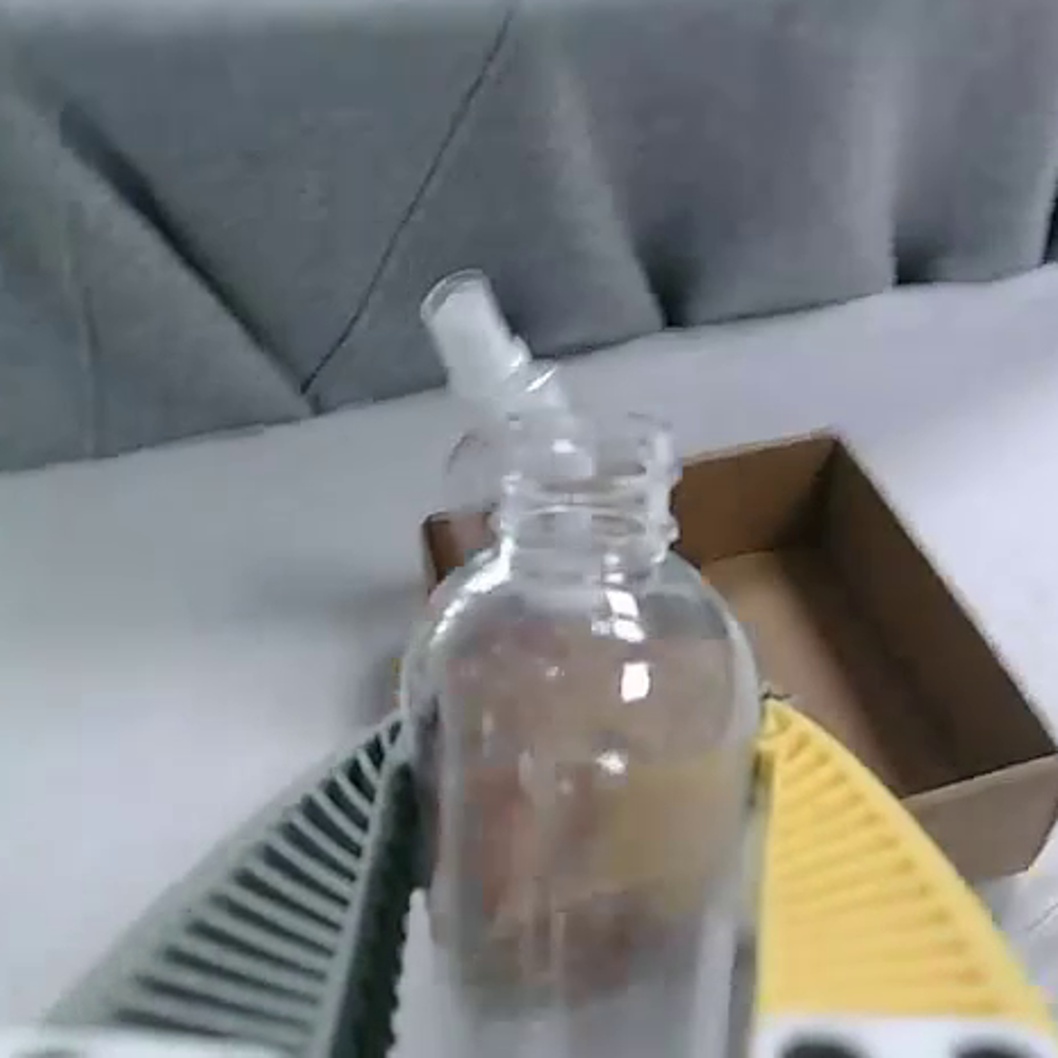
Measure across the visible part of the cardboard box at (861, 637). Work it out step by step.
Real size ≈ 15.3 cm
Edge pixels: (726, 452), (1027, 865)
Apparent size = √((1027 - 726)² + (865 - 452)²) = 511 px
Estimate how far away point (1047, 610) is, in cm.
36.1
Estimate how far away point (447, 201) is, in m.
0.392
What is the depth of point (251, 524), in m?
0.449
